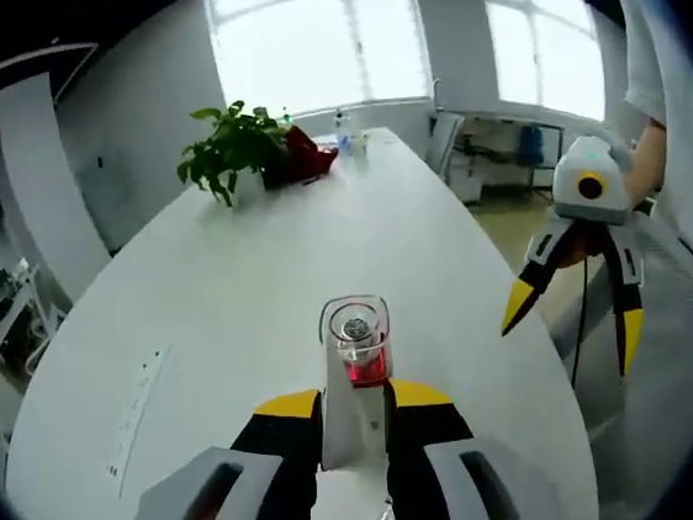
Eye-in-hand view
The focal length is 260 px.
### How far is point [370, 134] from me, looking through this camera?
roughly 140.1 cm

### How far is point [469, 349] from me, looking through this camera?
roughly 28.1 cm

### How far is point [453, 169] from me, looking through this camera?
roughly 192.4 cm

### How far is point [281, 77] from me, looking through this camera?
roughly 177.2 cm

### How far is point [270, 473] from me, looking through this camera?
roughly 4.5 cm

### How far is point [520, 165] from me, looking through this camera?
roughly 177.1 cm

